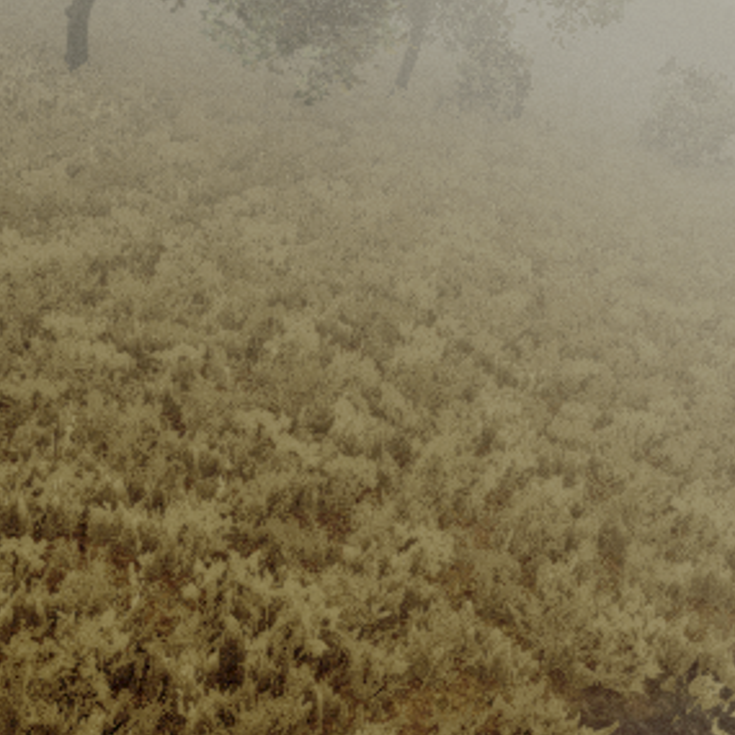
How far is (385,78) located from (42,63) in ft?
37.5

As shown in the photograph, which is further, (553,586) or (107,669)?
(553,586)

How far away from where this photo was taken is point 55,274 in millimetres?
9488

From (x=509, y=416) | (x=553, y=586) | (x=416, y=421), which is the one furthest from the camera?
(x=509, y=416)

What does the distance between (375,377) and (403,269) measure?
3439 mm

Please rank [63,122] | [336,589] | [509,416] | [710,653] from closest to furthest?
1. [336,589]
2. [710,653]
3. [509,416]
4. [63,122]

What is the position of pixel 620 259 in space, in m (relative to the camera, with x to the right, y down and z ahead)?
(4.67, -2.03, 14.63)

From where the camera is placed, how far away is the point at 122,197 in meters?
12.0

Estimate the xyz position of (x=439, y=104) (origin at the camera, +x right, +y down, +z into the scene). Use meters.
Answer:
(2.14, -7.74, 23.27)

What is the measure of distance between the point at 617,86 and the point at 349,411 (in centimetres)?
3486

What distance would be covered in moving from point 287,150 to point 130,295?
7183 millimetres

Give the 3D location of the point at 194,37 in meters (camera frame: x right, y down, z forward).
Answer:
(-4.93, -9.61, 23.49)

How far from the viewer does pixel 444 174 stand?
52.7 ft

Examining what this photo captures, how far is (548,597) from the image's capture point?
623 centimetres

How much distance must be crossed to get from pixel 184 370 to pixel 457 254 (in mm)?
5403

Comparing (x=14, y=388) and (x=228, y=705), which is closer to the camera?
(x=228, y=705)

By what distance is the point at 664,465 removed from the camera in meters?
8.90

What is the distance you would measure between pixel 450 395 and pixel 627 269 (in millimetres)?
6795

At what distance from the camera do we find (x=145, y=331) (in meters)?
8.67

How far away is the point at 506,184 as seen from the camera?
17.8 m

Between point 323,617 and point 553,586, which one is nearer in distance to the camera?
point 323,617

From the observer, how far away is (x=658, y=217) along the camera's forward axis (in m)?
17.5

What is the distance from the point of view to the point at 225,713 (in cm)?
531
